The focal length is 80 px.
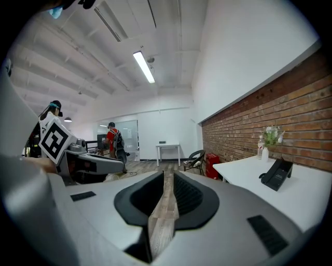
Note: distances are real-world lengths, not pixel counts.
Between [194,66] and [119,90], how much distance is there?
3.85 meters

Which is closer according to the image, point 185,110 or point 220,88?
point 220,88

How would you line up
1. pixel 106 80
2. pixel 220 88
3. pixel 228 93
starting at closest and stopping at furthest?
pixel 228 93
pixel 220 88
pixel 106 80

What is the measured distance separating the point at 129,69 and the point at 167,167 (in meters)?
3.71

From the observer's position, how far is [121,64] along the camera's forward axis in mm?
1887

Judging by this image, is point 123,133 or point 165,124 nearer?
point 165,124

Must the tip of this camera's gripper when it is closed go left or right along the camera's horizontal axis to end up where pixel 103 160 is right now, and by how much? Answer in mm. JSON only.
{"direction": "left", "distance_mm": 115}

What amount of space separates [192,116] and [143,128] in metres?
2.13

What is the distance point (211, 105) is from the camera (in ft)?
5.04

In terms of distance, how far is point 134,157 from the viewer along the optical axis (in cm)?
347.7

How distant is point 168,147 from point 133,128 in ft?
6.16

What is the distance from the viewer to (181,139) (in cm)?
309.3

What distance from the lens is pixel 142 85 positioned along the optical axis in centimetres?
334.4

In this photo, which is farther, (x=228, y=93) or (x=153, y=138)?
(x=153, y=138)

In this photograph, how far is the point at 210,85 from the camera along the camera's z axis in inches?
55.19

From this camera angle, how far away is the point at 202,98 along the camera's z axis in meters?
2.04

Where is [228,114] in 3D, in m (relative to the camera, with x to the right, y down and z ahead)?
(1.081, -0.311, 1.149)

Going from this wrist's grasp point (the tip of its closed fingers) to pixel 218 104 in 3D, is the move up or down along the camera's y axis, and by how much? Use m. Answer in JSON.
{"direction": "up", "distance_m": 0.567}

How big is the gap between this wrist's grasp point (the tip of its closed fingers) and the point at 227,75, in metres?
1.41

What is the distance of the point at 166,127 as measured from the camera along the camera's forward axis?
126.78 inches

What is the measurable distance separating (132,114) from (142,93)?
1.11 meters

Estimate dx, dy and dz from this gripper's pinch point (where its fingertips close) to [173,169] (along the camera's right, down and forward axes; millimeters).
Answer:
(205, 1106, 2198)

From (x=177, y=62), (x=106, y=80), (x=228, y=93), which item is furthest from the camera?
(x=106, y=80)

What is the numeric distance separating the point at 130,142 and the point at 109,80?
9.855ft

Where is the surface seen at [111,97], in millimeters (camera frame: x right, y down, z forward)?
(-3157, -1994, 3724)

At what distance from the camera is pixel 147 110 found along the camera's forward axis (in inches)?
132.92

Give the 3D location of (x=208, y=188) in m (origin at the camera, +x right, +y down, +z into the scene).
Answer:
(0.040, 0.054, 0.060)
